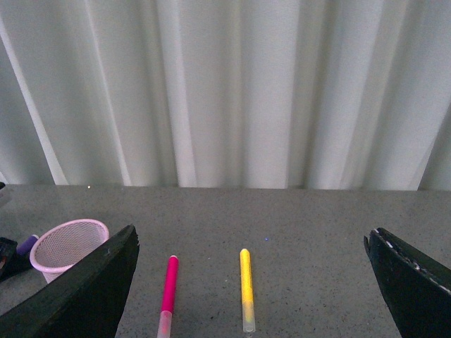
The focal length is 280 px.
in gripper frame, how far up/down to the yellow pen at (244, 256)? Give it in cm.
27.3 cm down.
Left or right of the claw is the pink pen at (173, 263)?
Left.
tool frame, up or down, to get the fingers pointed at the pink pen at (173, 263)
Down.
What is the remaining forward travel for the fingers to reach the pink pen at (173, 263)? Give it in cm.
Approx. 23.7 cm.
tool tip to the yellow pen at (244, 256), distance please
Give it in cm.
Approx. 36.8 cm.
